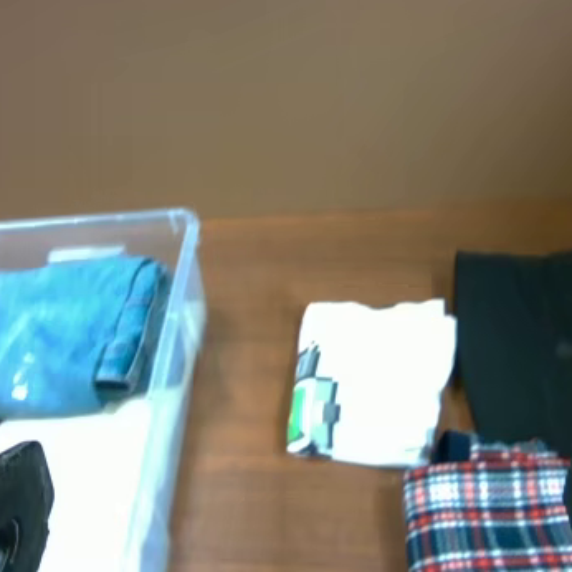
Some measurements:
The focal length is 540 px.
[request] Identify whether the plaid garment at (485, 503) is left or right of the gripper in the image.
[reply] Pretty sure it's right.
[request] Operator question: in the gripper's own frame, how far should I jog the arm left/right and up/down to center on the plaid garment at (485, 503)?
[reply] The gripper should go 0.127 m right and 0.266 m down.
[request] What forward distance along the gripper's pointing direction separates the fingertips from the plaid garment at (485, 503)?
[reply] About 0.234 m along the axis.
